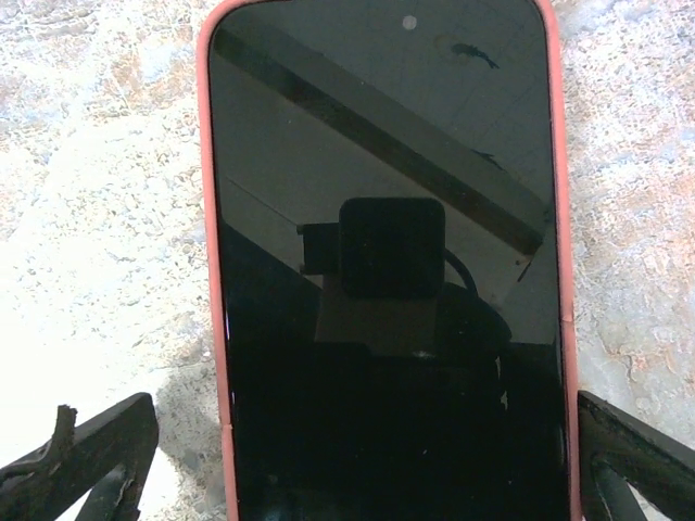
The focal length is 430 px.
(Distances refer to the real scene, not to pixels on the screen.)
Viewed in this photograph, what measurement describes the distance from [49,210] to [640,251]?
0.137m

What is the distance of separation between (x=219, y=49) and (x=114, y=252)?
0.051 meters

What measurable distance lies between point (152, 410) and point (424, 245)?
0.069 metres

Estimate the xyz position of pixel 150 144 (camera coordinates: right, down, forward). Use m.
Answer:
(-0.046, -0.027, 0.097)

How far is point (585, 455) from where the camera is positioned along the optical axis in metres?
0.085

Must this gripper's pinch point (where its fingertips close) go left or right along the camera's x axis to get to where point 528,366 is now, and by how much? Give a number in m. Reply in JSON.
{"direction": "right", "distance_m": 0.034}

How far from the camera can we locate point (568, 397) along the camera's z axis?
0.086m

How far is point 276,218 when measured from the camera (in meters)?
0.087

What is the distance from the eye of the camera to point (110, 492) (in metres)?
0.082

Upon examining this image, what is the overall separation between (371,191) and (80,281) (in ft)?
0.233

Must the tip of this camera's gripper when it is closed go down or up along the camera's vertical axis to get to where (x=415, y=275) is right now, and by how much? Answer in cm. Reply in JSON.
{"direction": "up", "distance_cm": 3.2}

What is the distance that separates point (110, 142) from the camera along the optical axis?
0.320 feet

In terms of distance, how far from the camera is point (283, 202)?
86 mm

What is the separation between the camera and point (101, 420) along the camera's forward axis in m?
0.078

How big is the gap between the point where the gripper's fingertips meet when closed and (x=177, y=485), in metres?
0.047

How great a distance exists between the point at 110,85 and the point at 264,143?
0.043 m

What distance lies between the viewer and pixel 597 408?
0.268 ft

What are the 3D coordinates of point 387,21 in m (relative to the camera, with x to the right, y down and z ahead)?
(0.007, -0.048, 0.084)

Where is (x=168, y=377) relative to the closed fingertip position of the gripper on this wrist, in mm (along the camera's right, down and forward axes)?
(-45, -8, 4)

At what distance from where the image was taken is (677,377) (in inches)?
3.80

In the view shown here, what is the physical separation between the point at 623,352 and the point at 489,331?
37 millimetres

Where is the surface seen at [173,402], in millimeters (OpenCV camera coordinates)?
(-42, 33, 99)
